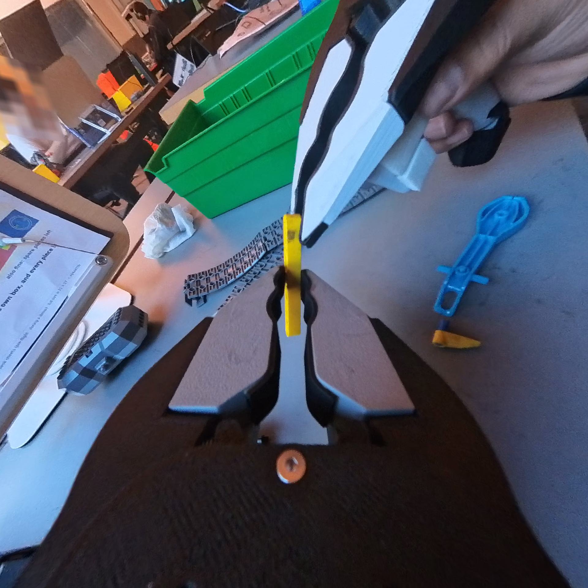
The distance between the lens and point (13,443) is 0.310 m.
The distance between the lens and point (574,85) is 0.128 m.
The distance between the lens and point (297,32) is 0.346 m.
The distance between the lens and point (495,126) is 0.148 m.
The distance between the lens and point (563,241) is 0.150 m.
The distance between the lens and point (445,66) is 0.101 m.
